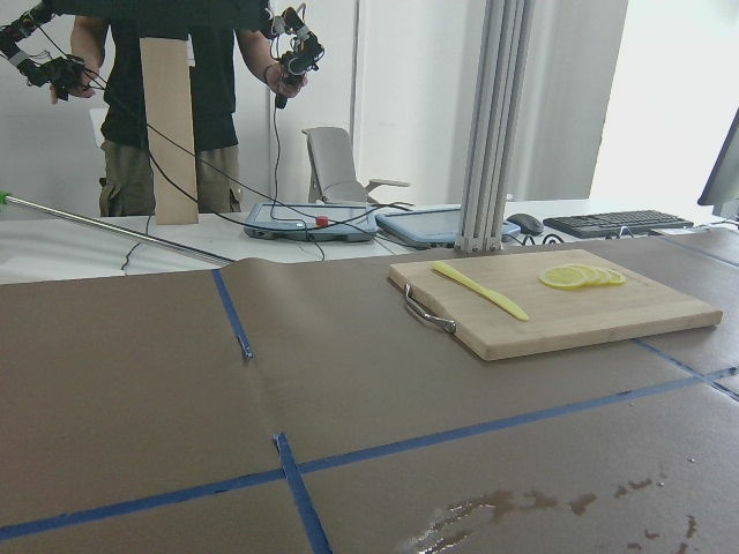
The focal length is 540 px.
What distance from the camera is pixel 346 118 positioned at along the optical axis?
265.2 cm

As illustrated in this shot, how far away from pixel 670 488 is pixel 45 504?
15.79 inches

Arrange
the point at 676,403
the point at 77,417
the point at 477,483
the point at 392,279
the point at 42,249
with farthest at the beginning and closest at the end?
1. the point at 42,249
2. the point at 392,279
3. the point at 676,403
4. the point at 77,417
5. the point at 477,483

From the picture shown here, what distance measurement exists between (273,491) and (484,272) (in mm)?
437

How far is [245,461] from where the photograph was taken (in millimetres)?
366

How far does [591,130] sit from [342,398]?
2435mm

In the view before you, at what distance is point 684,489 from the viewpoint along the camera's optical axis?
14.32 inches

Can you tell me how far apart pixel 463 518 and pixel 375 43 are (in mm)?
2592

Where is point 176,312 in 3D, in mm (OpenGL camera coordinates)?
(-207, -34, -575)

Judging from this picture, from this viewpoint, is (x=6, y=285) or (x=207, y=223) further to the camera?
(x=207, y=223)

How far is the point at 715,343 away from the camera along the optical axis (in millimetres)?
585

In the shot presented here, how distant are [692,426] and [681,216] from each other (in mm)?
1385

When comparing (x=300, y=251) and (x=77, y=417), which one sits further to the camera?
(x=300, y=251)

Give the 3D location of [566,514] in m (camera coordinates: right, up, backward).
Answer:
(0.124, -0.147, -0.337)

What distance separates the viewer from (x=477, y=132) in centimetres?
75.3

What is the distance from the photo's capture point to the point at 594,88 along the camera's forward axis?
8.050ft

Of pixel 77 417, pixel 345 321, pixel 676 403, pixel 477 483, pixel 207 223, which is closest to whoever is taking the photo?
pixel 477 483

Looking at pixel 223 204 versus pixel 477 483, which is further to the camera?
pixel 223 204

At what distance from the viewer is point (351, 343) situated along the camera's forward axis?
535 millimetres

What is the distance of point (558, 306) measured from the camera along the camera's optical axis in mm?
610

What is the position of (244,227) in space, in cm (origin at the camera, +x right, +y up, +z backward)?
(-27.8, 11.5, -118.8)

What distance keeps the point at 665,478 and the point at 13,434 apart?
0.459 m

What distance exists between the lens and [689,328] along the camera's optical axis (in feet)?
2.010
